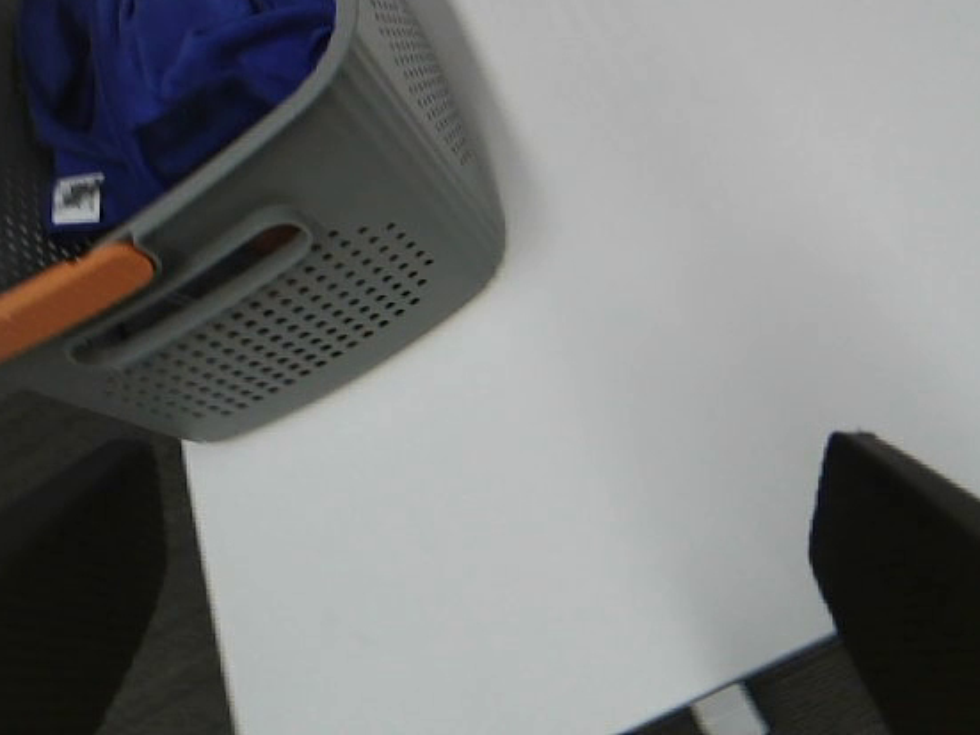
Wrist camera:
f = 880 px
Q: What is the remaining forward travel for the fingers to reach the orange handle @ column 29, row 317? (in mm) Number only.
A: 217
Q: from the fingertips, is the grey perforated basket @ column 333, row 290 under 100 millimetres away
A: no
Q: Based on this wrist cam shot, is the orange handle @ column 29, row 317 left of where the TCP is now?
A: yes
